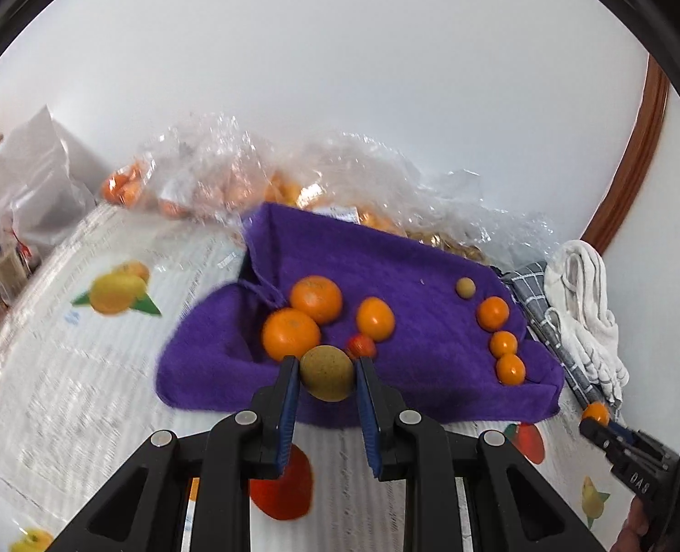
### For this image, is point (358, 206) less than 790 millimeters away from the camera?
yes

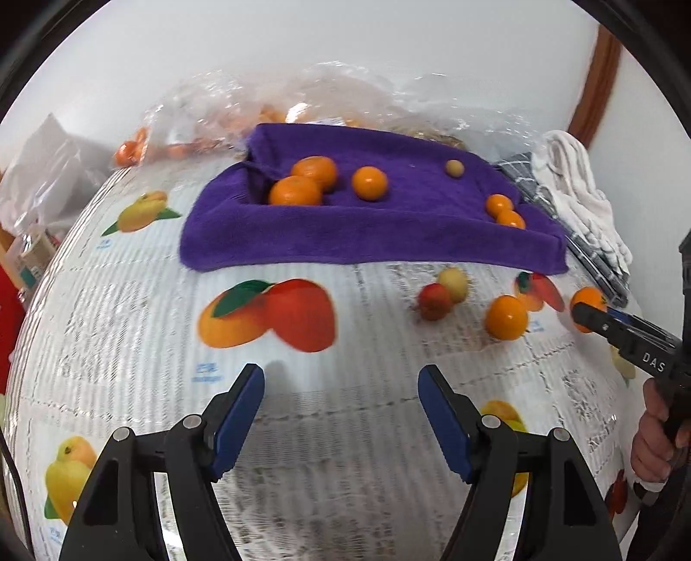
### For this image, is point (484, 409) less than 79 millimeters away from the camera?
no

